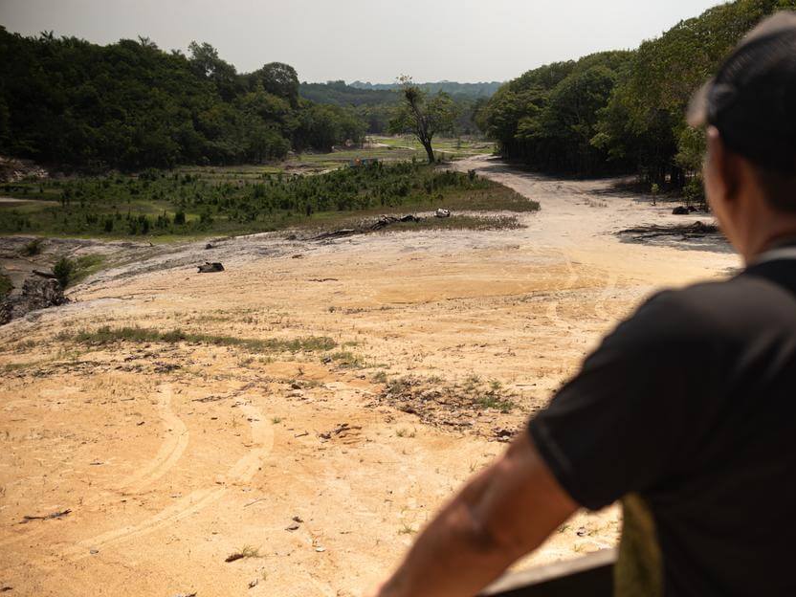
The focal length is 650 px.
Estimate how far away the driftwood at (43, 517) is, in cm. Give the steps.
Edge pixels: (21, 520), (71, 512)
Actual size ≈ 36.7 cm
Size in pixels = √((71 - 21)² + (520 - 512)²) = 51 px
Distance = focal length · actual size / size in pixels = 650 · 36.7 / 51 = 467.7 cm
